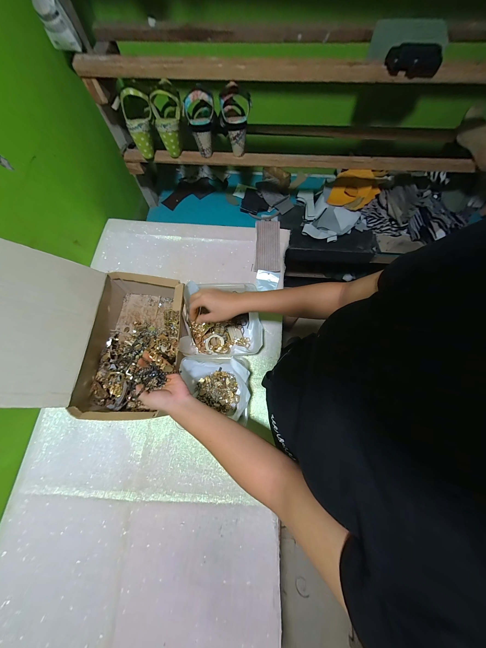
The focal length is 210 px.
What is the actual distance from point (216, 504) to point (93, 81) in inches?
41.34

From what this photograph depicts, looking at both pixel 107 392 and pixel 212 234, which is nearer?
pixel 107 392

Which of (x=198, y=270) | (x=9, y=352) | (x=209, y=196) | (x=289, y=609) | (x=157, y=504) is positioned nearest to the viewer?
(x=9, y=352)

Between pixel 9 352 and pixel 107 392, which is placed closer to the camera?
pixel 9 352

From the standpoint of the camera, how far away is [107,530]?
452 millimetres

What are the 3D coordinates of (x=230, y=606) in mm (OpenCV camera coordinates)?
(-25, 558, 408)

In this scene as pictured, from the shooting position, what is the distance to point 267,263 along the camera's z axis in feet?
2.15

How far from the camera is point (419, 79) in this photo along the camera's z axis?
475mm

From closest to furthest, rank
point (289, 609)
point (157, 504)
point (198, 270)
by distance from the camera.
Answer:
point (157, 504)
point (198, 270)
point (289, 609)

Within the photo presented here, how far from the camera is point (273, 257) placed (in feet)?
2.16

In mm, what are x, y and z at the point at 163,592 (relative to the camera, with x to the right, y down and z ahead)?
(-159, 539, 415)

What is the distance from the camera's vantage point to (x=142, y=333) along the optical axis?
1.831ft

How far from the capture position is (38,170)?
486mm

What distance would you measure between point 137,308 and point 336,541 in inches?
24.77

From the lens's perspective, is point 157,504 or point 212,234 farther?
point 212,234

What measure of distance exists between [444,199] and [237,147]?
854 millimetres

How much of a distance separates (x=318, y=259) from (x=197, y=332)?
62.5 centimetres

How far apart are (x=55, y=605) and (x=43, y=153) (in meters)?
0.98

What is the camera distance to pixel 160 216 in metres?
0.91

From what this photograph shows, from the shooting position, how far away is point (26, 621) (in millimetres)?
399

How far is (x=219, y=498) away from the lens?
46.5cm

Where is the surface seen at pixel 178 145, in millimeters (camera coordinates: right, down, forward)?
(-196, -540, 623)

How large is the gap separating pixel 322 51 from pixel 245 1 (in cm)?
29.8
